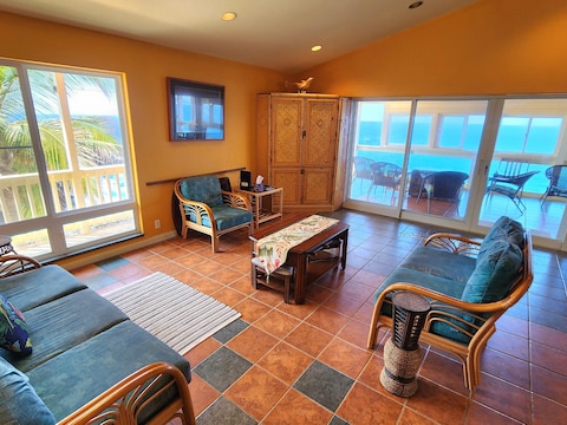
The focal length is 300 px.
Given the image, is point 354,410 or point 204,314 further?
point 204,314

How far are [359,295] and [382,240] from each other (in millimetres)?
1577

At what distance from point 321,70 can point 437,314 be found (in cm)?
478

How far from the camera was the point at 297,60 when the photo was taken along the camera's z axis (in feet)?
16.4

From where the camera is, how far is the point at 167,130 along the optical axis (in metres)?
3.87

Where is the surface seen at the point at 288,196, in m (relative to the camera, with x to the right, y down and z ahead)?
(0.09, -0.29, 5.43)

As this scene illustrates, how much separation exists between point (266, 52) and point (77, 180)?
9.92 ft

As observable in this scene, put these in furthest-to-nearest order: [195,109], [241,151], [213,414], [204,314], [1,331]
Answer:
[241,151] → [195,109] → [204,314] → [213,414] → [1,331]

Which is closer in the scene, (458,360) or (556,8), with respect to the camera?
(458,360)

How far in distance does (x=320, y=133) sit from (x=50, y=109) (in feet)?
12.2

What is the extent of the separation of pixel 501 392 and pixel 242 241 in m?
3.09

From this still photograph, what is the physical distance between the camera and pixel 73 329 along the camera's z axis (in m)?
1.67

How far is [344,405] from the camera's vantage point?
176 cm

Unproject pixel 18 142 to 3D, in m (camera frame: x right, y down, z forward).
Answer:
(-2.49, -0.66, 2.81)

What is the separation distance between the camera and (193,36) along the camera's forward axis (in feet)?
11.3

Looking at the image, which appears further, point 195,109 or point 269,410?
point 195,109

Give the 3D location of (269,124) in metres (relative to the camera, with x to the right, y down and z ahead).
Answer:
(-0.23, -1.48, 5.07)

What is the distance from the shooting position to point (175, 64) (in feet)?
12.5

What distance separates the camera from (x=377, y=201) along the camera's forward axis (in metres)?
5.61

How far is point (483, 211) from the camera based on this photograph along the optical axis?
4619 mm

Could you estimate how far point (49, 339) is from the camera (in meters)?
1.60

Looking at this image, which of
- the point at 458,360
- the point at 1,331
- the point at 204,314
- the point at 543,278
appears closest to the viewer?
the point at 1,331

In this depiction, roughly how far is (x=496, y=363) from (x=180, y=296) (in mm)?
2563
